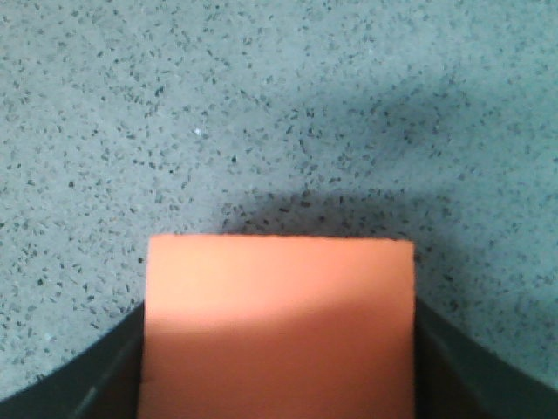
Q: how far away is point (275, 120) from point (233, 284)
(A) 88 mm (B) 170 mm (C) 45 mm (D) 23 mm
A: (A) 88 mm
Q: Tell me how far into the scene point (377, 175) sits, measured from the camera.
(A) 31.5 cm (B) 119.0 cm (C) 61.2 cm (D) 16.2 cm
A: (D) 16.2 cm
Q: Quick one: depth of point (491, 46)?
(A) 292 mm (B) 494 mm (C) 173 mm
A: (C) 173 mm
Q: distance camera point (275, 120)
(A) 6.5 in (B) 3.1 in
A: (A) 6.5 in
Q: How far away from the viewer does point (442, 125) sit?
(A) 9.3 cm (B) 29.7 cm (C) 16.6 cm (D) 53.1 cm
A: (C) 16.6 cm
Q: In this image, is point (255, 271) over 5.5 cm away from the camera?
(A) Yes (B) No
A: (A) Yes
